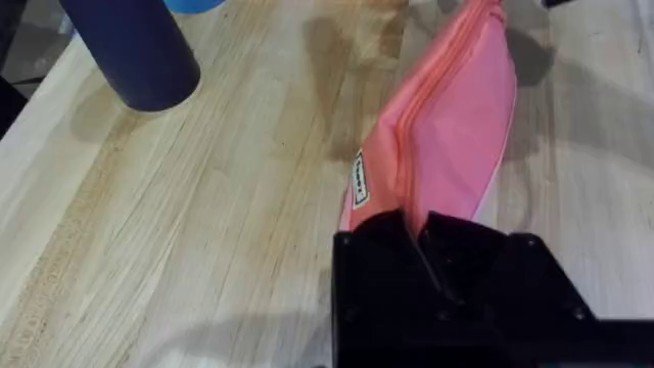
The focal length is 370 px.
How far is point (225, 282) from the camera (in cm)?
25.8
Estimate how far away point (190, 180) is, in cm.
29.4
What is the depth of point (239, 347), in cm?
24.0
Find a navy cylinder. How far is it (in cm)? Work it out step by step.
Location: (128, 30)
Edge pixels: (98, 64), (173, 19)
Span in the image = sqrt((173 - 98)^2 + (64 - 19)^2) = 87 px
True span ≈ 6.7 cm
Depth = focal length * true span / span in the image = 370 * 6.7 / 87 = 28.5 cm
